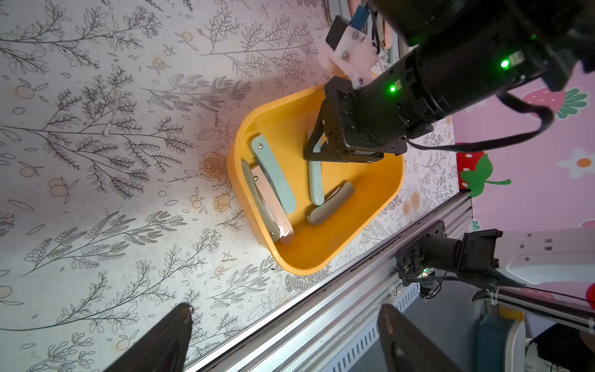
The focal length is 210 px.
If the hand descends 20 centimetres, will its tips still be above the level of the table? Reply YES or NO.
NO
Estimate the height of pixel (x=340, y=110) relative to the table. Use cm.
9.7 centimetres
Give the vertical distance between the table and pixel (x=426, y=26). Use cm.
16.7 centimetres
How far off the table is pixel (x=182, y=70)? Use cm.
0.0 centimetres
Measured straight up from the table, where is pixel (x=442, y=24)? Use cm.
17.4 centimetres
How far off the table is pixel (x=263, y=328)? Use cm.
0.0 centimetres
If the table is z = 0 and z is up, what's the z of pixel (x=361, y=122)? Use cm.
10.3 centimetres
